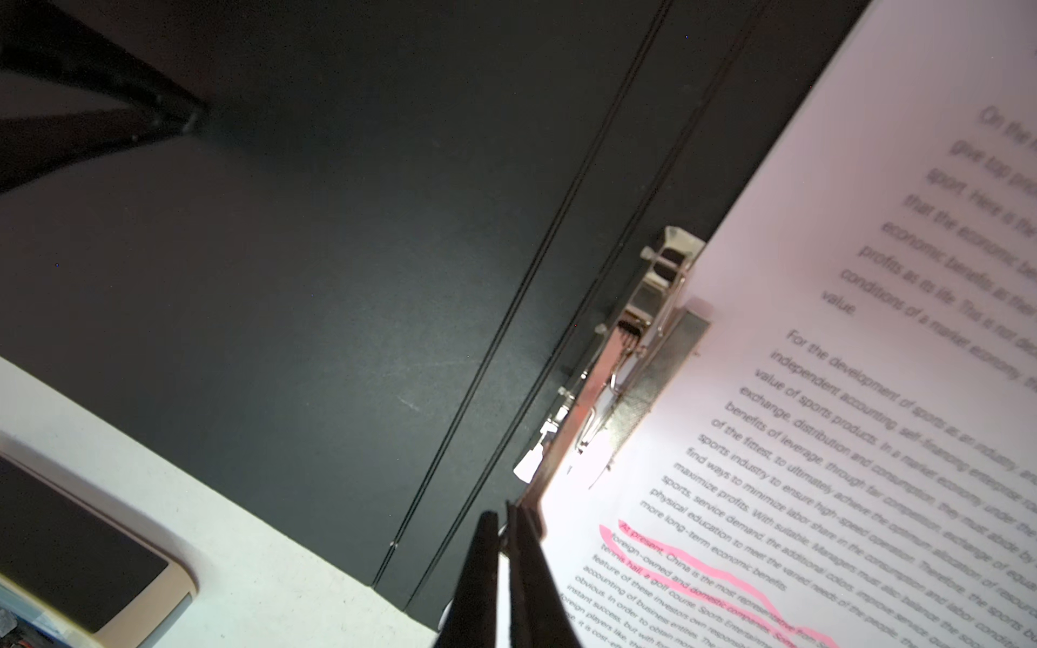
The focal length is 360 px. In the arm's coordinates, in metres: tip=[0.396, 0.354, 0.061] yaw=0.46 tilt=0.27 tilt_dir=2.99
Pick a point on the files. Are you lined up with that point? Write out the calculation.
Files: pixel (841, 393)
Where the gripper would land: (523, 425)
Offset right in the picture ≈ 0.096 m
Offset up in the picture ≈ 0.025 m
Picture right, in the arm's axes = (cos(yaw), sin(yaw)) = (cos(0.46), sin(0.46)) = (0.896, 0.444)
Picture up, in the arm's axes = (-sin(yaw), cos(yaw)) = (-0.444, 0.896)
Move = offset right * picture right + offset up * picture up = 0.096 * (0.896, 0.444) + 0.025 * (-0.444, 0.896) = (0.075, 0.065) m
New position = tip + move = (0.396, 0.354) + (0.075, 0.065) = (0.471, 0.419) m
Length of the move = sqrt(0.075^2 + 0.065^2) = 0.099 m
Lined up (within 0.02 m)? 0.099 >= 0.02, so no
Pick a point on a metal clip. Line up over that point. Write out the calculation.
Metal clip: pixel (646, 359)
Where the gripper would land: (523, 425)
Offset right in the picture ≈ 0.041 m
Offset up in the picture ≈ 0.030 m
Picture right, in the arm's axes = (cos(yaw), sin(yaw)) = (cos(0.46), sin(0.46)) = (0.896, 0.444)
Picture up, in the arm's axes = (-sin(yaw), cos(yaw)) = (-0.444, 0.896)
Move = offset right * picture right + offset up * picture up = 0.041 * (0.896, 0.444) + 0.030 * (-0.444, 0.896) = (0.023, 0.045) m
New position = tip + move = (0.396, 0.354) + (0.023, 0.045) = (0.419, 0.399) m
Length of the move = sqrt(0.023^2 + 0.045^2) = 0.051 m
Lined up before the move (within 0.02 m)? 0.051 >= 0.02, so no
